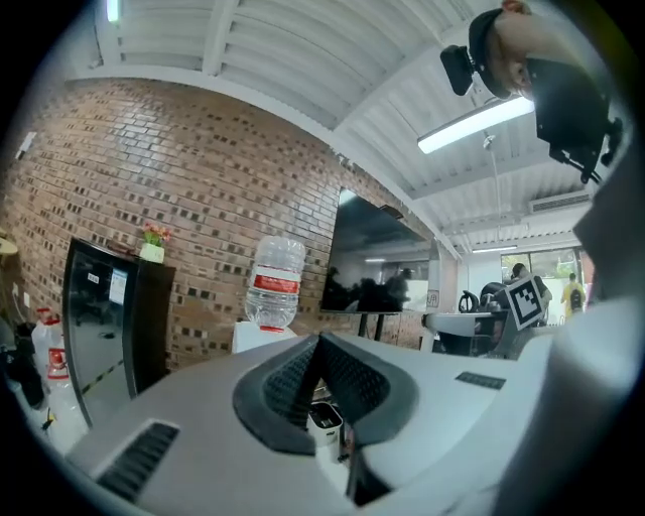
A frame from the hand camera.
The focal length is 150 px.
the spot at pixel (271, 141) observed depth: 3.5 ft
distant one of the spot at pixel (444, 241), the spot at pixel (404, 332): The spot at pixel (444, 241)
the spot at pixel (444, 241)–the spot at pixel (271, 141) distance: 14.5 ft
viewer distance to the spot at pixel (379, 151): 6.1 ft
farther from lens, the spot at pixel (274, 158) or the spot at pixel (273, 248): The spot at pixel (274, 158)
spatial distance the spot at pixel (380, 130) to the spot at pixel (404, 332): 9.3 ft
